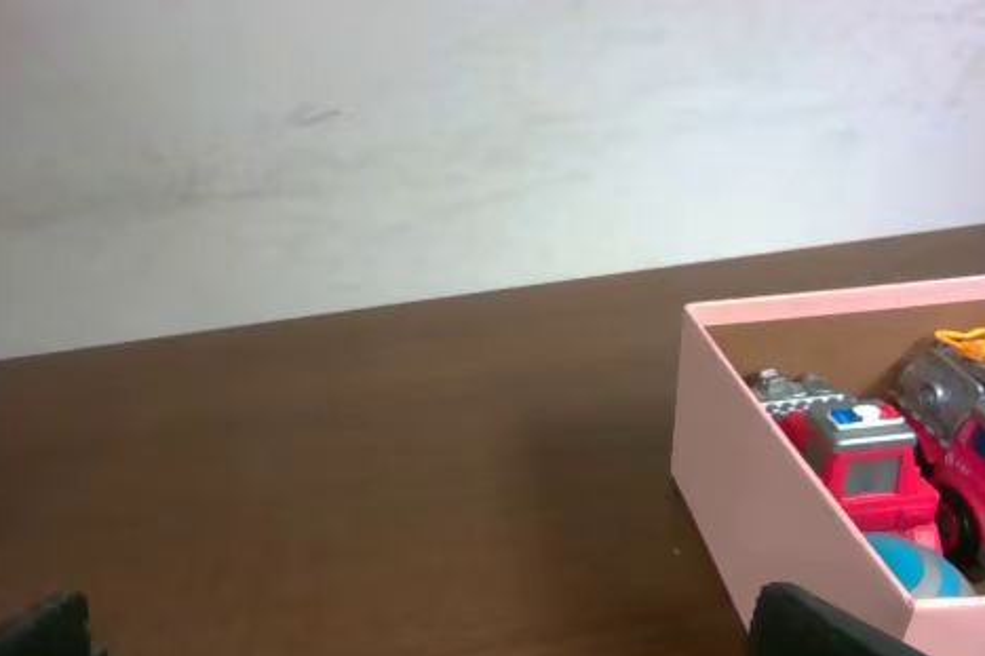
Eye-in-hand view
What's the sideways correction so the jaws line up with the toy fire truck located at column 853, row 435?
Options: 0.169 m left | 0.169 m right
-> 0.169 m right
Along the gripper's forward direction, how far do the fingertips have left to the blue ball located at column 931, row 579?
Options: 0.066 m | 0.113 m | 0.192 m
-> 0.113 m
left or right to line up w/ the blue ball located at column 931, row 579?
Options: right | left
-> right
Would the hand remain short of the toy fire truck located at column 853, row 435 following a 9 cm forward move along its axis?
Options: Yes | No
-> Yes
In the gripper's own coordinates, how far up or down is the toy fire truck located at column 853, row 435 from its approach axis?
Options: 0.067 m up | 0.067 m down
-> 0.067 m down
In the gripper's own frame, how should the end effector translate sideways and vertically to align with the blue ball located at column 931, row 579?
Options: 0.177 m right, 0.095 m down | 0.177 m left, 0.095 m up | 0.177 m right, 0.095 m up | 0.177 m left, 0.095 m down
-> 0.177 m right, 0.095 m down
